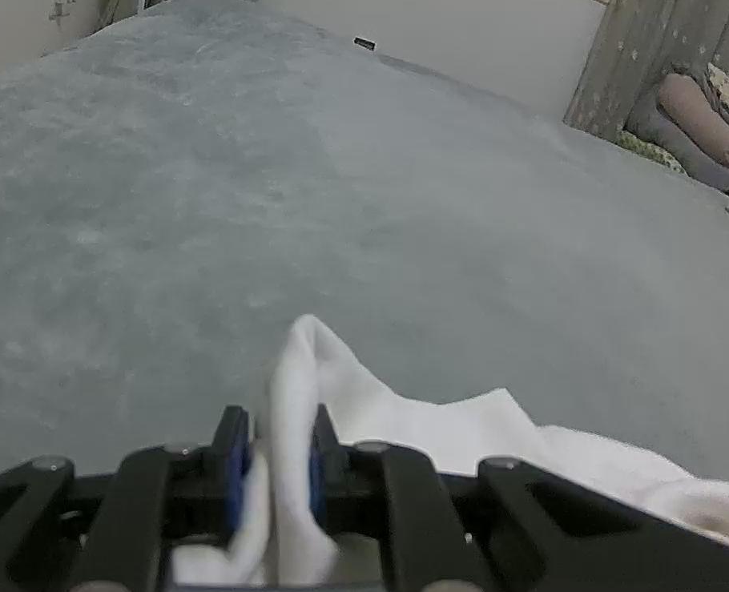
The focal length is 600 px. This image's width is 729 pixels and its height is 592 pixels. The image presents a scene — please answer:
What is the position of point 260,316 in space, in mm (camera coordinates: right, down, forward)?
(-60, 12, 345)

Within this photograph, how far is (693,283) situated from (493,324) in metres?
0.433

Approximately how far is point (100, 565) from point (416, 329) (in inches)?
13.36

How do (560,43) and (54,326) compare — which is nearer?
(54,326)

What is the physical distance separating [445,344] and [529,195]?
42.0cm

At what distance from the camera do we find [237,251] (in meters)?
0.396

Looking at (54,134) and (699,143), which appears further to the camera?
(699,143)

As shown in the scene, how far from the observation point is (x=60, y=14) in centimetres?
170.5

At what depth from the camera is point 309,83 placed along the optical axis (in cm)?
85.2

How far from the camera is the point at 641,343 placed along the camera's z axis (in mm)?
503

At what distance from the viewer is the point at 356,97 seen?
874 millimetres

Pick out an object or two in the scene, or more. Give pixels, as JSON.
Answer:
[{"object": "white garment", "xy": [309, 370]}]

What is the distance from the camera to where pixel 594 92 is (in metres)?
2.273

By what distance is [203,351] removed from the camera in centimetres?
30.2

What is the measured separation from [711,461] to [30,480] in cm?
44.1

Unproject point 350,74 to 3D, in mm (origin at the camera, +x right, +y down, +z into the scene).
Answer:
(-17, -388, 1005)

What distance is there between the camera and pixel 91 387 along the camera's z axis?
25.2 centimetres

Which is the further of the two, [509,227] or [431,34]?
[431,34]
